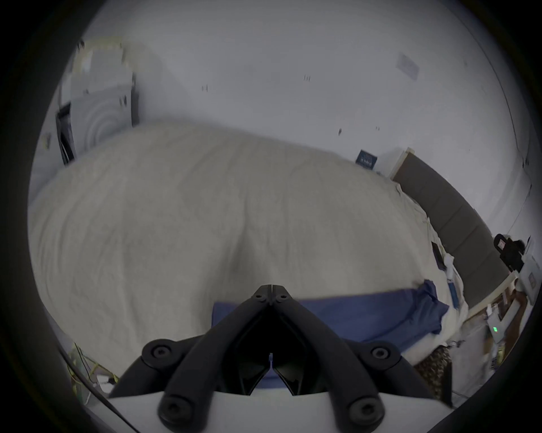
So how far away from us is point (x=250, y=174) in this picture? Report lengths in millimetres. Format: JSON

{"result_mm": 508}

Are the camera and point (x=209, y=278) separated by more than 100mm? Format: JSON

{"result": true}

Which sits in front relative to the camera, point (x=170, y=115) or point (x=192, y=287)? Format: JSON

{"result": "point (x=192, y=287)"}

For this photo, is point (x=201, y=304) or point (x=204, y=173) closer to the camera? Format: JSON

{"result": "point (x=201, y=304)"}

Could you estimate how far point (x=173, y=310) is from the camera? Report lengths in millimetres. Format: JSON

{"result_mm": 189}

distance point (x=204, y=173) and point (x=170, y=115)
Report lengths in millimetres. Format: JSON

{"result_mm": 962}

